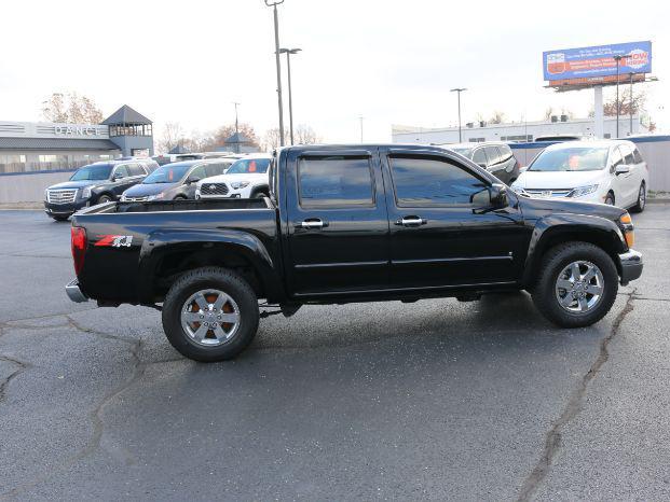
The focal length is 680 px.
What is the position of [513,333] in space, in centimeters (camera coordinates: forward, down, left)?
(624, 76, -163)

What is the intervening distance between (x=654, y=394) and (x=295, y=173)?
10.7 feet

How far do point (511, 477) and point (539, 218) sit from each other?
3.09 meters

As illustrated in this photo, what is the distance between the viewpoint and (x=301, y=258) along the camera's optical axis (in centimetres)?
579

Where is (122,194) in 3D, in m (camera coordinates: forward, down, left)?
(20.67, -1.70, 6.40)

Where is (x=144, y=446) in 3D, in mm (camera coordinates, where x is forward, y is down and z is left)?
(4193, 1197, 1167)

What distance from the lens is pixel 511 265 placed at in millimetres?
6145

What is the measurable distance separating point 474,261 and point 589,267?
114cm

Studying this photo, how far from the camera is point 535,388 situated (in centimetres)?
487

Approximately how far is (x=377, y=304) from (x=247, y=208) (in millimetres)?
2167

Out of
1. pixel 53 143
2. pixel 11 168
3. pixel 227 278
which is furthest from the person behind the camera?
pixel 53 143

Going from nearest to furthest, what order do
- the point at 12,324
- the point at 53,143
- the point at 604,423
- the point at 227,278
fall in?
the point at 604,423 < the point at 227,278 < the point at 12,324 < the point at 53,143

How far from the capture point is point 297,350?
6.06m

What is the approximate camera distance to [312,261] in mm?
5807

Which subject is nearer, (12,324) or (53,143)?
(12,324)

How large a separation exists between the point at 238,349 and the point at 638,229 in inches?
393

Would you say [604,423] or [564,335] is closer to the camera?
[604,423]

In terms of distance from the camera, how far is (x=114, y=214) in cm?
569

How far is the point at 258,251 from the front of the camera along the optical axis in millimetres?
5660

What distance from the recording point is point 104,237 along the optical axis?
565cm

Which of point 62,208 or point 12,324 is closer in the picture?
point 12,324

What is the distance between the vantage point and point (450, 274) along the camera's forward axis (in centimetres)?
604

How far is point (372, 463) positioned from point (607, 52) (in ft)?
259
